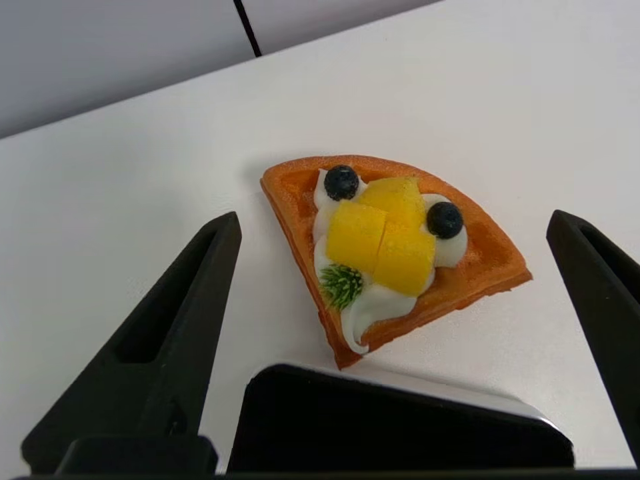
Out of the spot at x=467, y=107 and the triangle bread at x=393, y=253, the one further from the camera is the spot at x=467, y=107.
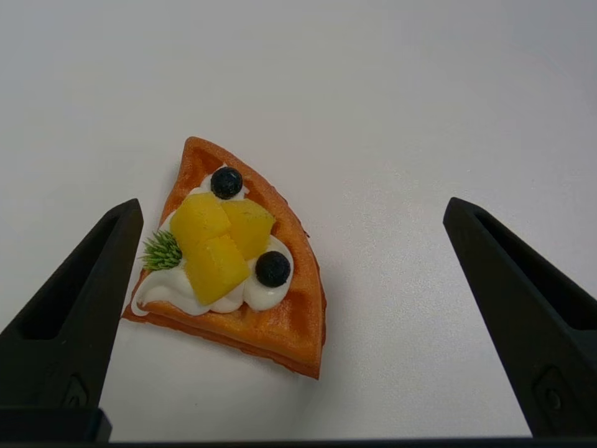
Out of the bench at x=424, y=94 and the triangle bread at x=237, y=267, the one further from the camera is the bench.
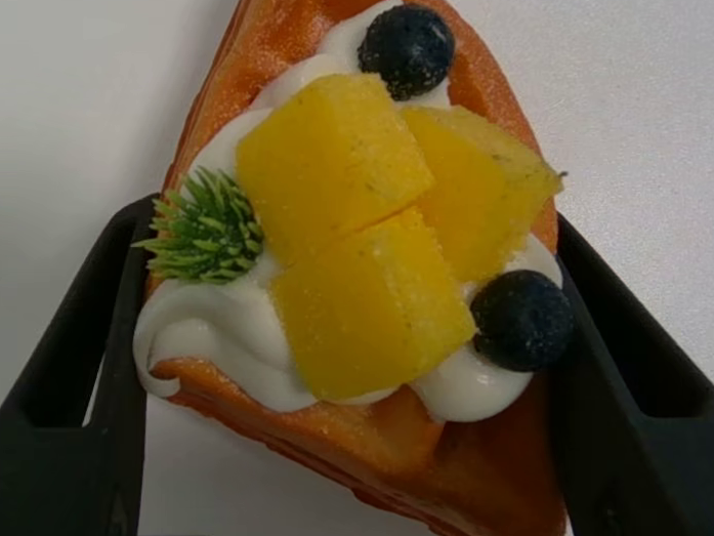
Out of the spot at x=412, y=117 and the spot at x=250, y=519, the one further from the camera is the spot at x=250, y=519.
